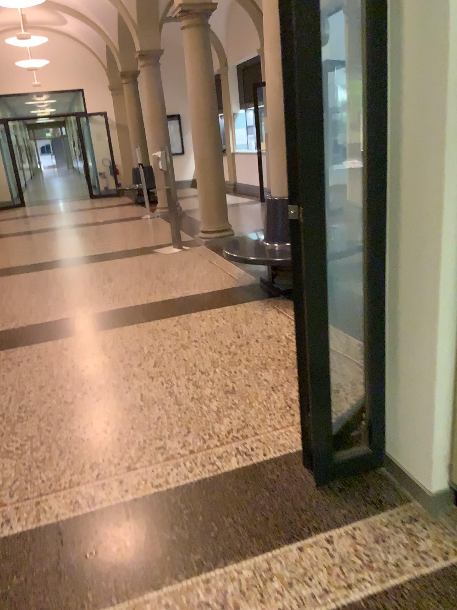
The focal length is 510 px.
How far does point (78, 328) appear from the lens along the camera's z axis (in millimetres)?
4301

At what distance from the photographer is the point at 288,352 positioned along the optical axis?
11.4 ft

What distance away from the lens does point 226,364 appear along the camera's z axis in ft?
11.1

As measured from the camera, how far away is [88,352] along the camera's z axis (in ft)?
12.5

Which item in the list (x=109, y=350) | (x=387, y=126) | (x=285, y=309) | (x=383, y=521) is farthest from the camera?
(x=285, y=309)

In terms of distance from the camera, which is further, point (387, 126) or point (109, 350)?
point (109, 350)

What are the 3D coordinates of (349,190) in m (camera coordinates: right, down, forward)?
(0.50, -0.44, 2.08)

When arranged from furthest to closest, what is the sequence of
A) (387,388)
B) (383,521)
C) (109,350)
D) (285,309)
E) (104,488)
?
(285,309)
(109,350)
(104,488)
(387,388)
(383,521)

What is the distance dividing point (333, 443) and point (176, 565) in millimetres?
897

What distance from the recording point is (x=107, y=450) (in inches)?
100

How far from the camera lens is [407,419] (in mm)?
1976

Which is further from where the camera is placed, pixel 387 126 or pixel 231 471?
pixel 231 471

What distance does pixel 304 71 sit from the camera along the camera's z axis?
167 cm

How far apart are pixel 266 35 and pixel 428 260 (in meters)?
3.22

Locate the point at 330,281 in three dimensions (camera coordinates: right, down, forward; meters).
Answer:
(0.47, -0.08, 2.32)

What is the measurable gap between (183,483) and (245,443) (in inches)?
15.5

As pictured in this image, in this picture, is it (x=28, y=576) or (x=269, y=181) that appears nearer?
(x=28, y=576)

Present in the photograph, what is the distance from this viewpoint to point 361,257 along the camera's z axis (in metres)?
1.94

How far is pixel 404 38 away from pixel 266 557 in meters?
1.81

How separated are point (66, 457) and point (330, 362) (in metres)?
1.38

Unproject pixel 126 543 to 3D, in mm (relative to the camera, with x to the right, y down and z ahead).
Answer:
(-386, 933, 1940)

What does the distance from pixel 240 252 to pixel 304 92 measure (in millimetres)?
2854

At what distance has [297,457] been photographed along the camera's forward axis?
2.34m
